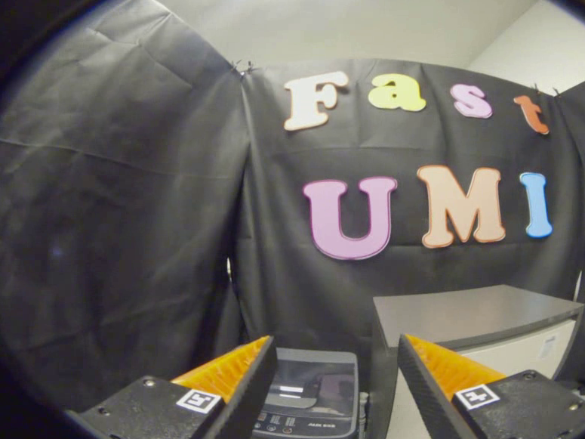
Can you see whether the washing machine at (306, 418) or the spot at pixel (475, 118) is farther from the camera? the spot at pixel (475, 118)
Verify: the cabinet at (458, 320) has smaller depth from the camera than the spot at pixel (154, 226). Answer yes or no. yes
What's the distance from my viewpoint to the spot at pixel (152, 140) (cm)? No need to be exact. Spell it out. fifty-six centimetres
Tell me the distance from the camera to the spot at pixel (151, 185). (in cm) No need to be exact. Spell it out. fifty-five centimetres
